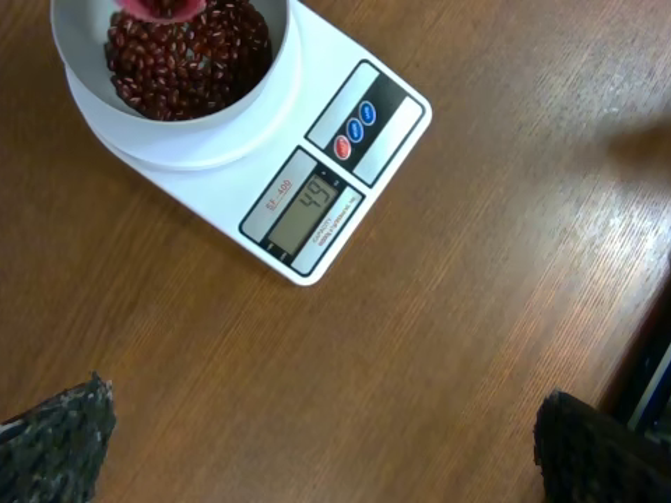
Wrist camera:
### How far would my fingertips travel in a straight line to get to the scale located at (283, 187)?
It measures 21.6 centimetres.

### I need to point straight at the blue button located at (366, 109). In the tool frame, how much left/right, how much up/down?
It's 2.3 centimetres to the right and 2.4 centimetres up in the gripper's frame.

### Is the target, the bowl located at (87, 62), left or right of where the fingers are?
Hmm, left.

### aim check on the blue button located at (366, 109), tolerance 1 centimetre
no

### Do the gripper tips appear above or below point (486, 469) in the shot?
The gripper tips appear above point (486, 469) in the shot.

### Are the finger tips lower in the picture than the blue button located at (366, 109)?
Yes.

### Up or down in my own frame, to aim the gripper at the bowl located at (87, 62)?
In the gripper's own frame, pointing straight at the bowl located at (87, 62) requires the gripper to move up.

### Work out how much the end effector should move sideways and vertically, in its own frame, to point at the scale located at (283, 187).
To center the scale located at (283, 187) on the tool axis, the gripper moves 3.2 centimetres to the left and 2.0 centimetres down.

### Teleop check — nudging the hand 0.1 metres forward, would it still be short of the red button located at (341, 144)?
yes

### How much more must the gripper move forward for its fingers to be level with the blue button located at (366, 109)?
Something like 24.4 centimetres.

